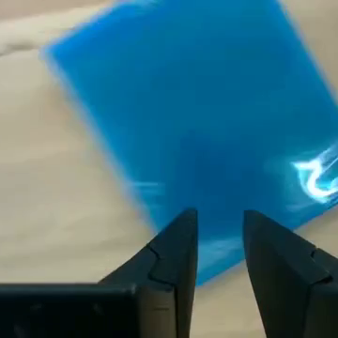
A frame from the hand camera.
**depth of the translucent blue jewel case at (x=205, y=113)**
The distance between the lens and the translucent blue jewel case at (x=205, y=113) is 19.5 centimeters.

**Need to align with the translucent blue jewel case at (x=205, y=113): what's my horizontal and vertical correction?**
The in-plane displacement between the gripper axis and the translucent blue jewel case at (x=205, y=113) amounts to 0.6 centimeters to the left and 2.4 centimeters up.

